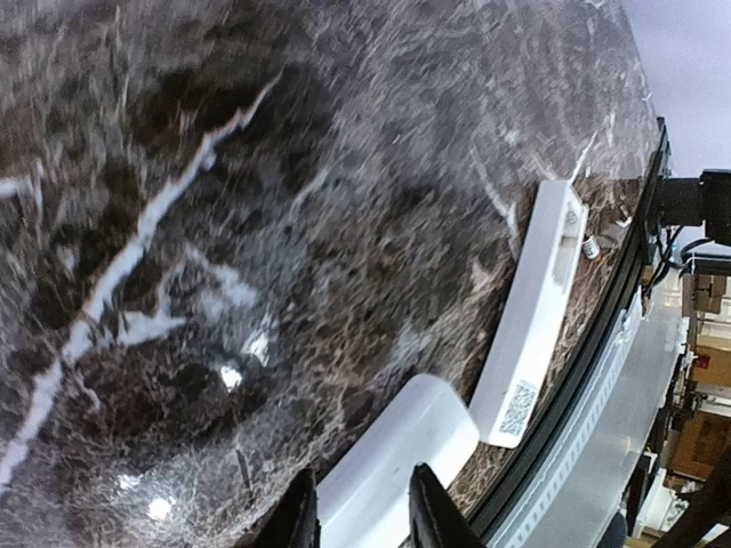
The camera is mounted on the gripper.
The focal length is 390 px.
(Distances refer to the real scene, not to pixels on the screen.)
A straight line from the spot at (467, 65) to the spot at (423, 153) would be 61 millimetres long.
The distance between the lens and the spot at (609, 413) is 341 millimetres.
From the viewpoint of this photo, the spot at (177, 508) is 105 millimetres away.
The depth of the spot at (645, 486) is 582 millimetres.
The estimated distance from the spot at (38, 262) to the spot at (177, 508) is 88 millimetres.
A string stretched from the spot at (609, 413) to the spot at (645, 486) would measure 512 millimetres.
